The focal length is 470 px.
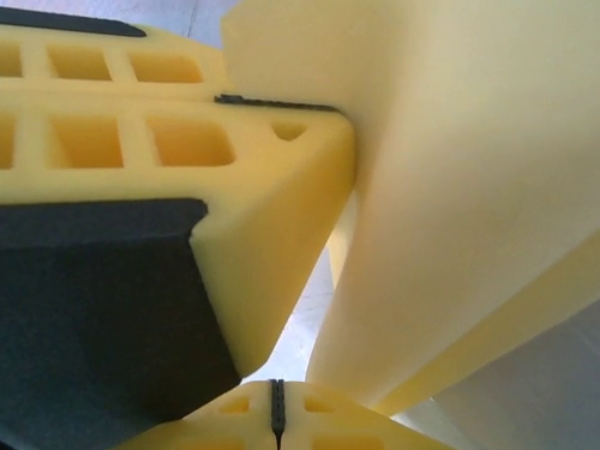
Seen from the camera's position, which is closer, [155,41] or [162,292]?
[162,292]

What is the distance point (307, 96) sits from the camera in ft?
0.227

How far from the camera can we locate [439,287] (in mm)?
64

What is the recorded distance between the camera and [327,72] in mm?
68

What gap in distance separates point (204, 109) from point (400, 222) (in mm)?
30

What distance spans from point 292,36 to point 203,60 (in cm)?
1.5

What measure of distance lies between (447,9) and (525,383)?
0.173ft

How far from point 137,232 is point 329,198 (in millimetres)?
33

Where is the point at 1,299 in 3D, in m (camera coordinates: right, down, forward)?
(-0.026, 0.007, 0.040)

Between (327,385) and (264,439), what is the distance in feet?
0.086

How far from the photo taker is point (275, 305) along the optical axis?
2.49 inches

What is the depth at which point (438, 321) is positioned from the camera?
2.60 inches

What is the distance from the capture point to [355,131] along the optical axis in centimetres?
7.0

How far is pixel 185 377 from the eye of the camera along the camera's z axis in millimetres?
62

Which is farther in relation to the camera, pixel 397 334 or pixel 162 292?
pixel 397 334

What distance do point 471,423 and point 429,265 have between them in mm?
34

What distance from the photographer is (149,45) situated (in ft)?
0.236

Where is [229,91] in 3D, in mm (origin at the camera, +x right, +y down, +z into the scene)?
(-10, -20, 69)

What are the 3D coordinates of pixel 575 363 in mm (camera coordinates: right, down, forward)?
(36, 18, 63)

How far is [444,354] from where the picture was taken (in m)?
0.068
